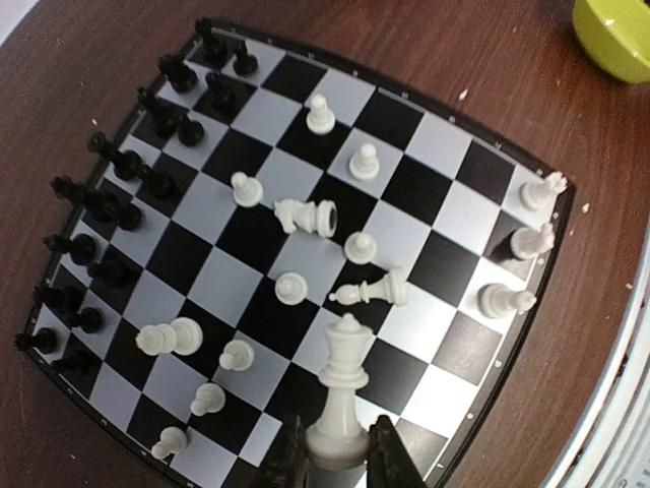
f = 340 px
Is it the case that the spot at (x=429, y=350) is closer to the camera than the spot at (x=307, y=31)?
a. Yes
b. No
a
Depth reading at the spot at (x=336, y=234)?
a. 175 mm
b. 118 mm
a
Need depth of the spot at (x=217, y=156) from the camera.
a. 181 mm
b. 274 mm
a
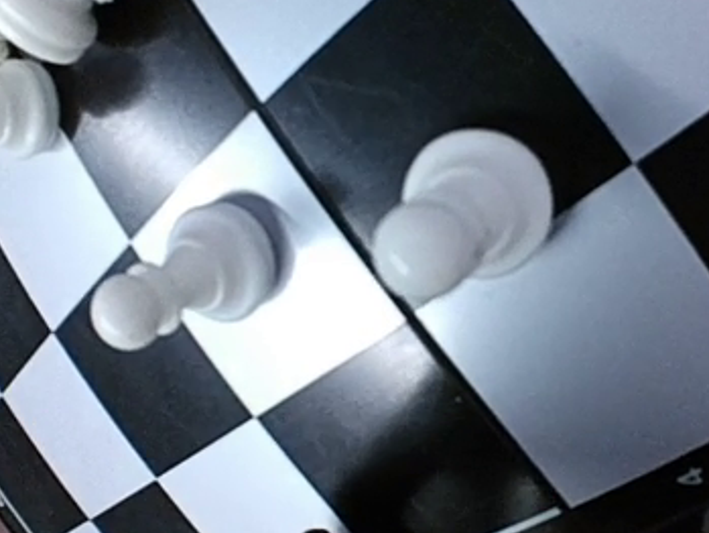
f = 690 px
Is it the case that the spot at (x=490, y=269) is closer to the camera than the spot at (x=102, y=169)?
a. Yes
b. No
a
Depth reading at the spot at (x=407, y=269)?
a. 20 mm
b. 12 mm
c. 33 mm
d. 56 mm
d
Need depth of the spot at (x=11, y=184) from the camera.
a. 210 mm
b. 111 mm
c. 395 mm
b
